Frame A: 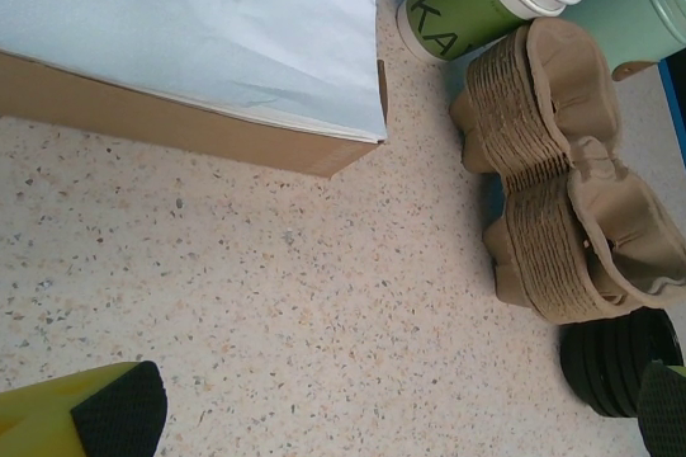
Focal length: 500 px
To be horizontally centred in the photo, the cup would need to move left.
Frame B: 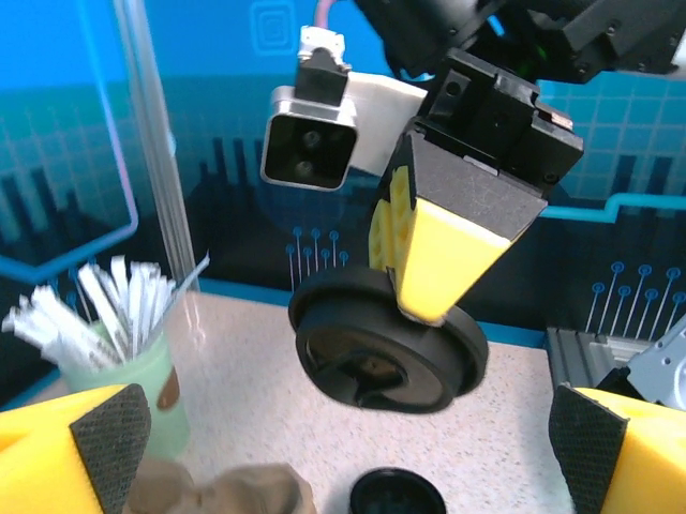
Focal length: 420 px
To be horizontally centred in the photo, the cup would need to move right.
